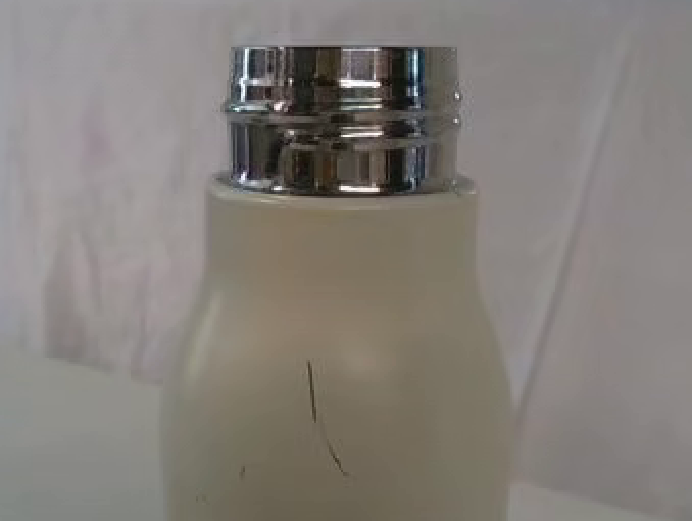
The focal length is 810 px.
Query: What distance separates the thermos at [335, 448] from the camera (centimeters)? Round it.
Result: Approx. 12 cm.
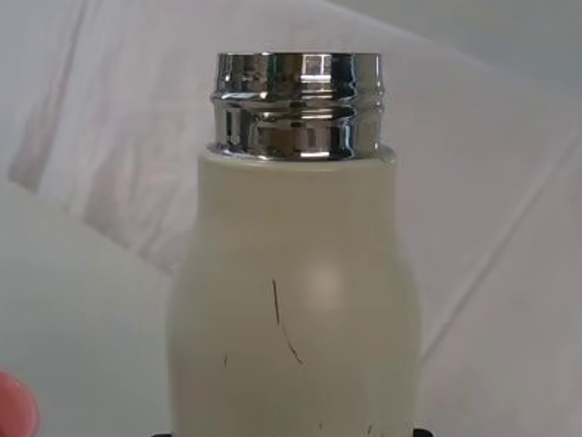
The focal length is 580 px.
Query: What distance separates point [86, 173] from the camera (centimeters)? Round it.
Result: Approx. 71 cm.
